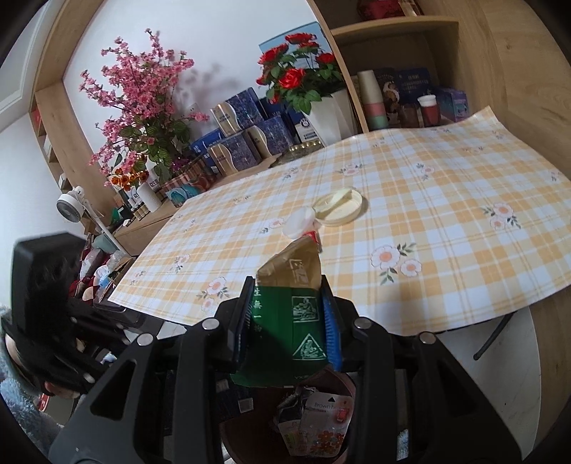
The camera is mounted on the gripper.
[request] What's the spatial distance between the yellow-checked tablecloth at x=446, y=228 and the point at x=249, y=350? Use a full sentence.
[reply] The distance of the yellow-checked tablecloth at x=446, y=228 from the point at x=249, y=350 is about 28.7 cm.
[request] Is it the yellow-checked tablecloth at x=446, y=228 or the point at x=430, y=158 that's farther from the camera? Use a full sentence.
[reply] Between the yellow-checked tablecloth at x=446, y=228 and the point at x=430, y=158, the more distant from the lens is the point at x=430, y=158.
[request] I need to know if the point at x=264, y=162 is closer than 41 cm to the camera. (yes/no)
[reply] no
